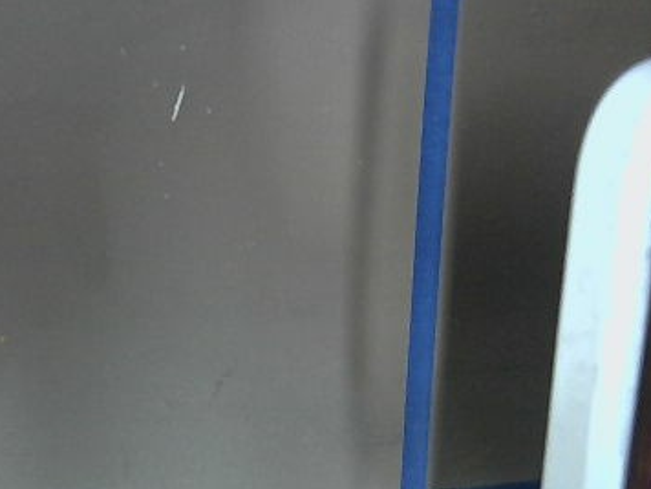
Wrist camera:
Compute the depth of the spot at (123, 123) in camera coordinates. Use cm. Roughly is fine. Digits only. 25
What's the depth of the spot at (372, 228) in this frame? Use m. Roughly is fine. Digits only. 0.28
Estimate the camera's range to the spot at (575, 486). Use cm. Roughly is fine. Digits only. 14
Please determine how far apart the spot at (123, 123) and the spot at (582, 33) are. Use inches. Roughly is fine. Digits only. 6
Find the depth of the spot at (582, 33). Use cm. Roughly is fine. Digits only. 30
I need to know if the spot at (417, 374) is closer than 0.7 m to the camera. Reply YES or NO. YES
